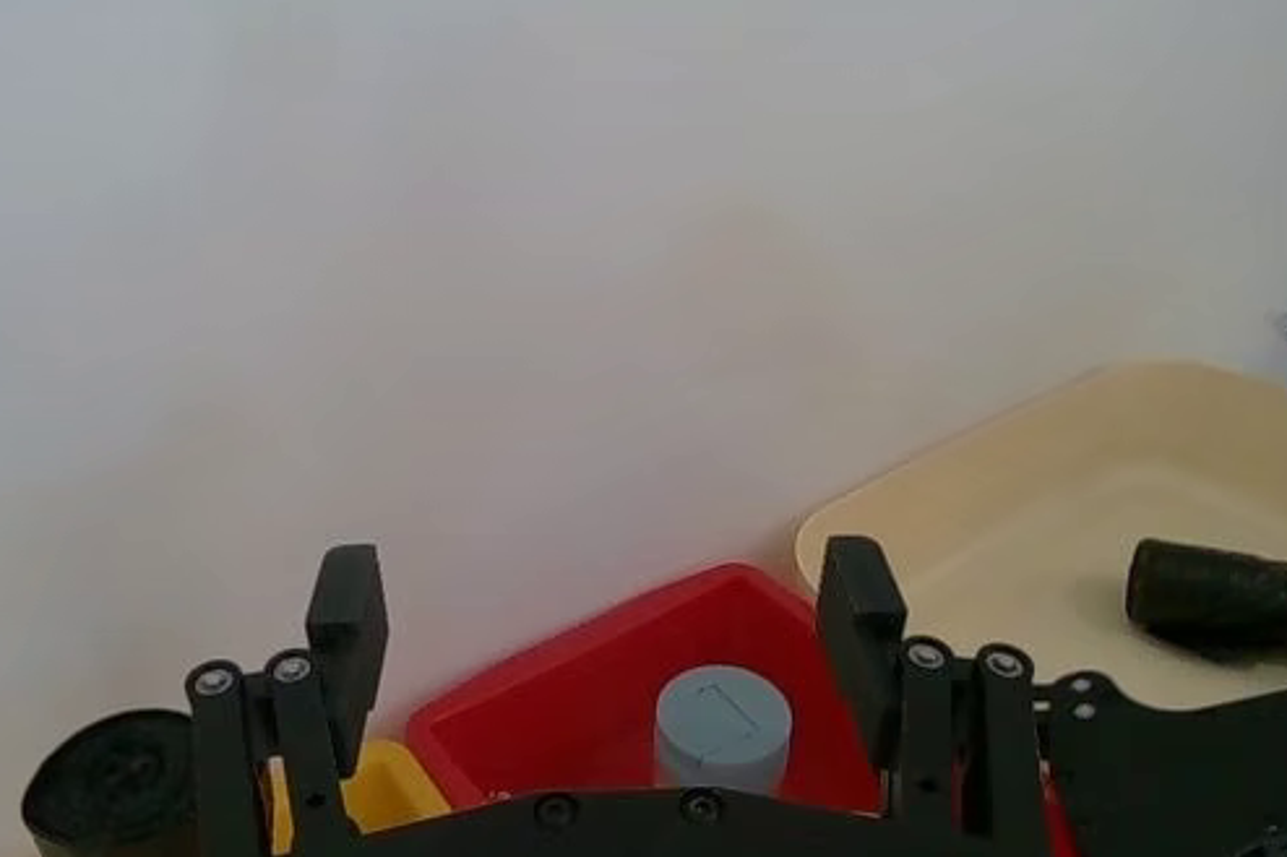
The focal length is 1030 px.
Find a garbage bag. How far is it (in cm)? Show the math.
Pixel: (1241, 597)
Edge pixels: (1261, 658), (1278, 560)
Apparent span = √((1278 - 1261)² + (658 - 560)²) = 99 px
True span ≈ 4.8 cm
Distance = focal length · true span / apparent span = 1030 · 4.8 / 99 = 49.9 cm
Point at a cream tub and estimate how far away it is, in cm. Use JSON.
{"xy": [1046, 475], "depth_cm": 57.9}
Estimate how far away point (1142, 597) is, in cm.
49.9
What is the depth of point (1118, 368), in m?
0.59
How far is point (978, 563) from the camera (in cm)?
55.5
